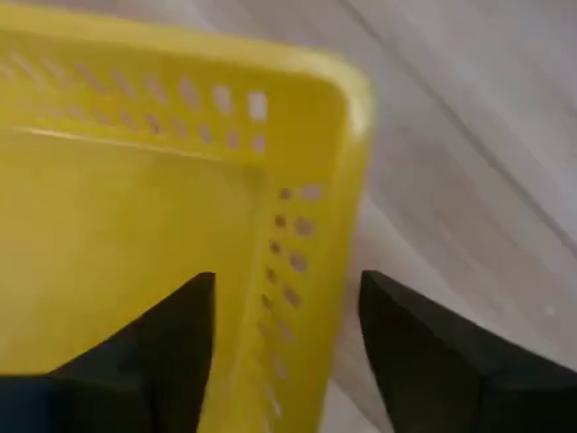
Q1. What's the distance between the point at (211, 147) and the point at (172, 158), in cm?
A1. 1.3 centimeters

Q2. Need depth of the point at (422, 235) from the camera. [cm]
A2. 13.3 centimeters

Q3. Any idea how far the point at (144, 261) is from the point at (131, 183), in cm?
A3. 2.4 centimeters

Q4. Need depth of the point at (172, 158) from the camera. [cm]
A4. 12.6 centimeters

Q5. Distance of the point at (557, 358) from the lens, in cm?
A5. 13.4 centimeters

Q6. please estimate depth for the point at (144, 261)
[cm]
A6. 12.7 centimeters

